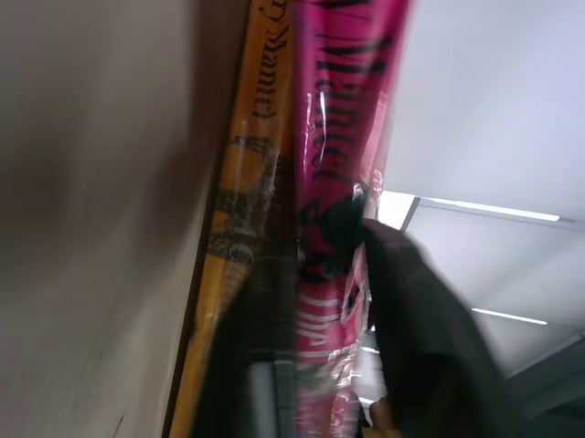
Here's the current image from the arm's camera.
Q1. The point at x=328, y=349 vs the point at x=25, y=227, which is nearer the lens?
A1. the point at x=25, y=227

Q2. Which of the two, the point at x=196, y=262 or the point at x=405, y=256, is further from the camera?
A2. the point at x=196, y=262

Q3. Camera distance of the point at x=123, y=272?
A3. ~81 mm

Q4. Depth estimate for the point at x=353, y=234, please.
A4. ~91 mm

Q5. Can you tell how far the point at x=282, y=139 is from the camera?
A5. ~104 mm

